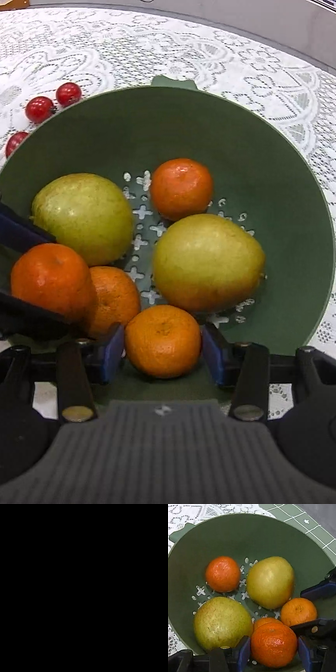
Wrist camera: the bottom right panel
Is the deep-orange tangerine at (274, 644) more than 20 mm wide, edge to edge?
yes
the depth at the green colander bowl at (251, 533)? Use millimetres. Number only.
234
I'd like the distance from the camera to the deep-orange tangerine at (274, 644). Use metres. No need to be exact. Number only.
0.14
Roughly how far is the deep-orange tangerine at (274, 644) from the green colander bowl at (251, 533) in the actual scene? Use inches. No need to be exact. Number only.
6
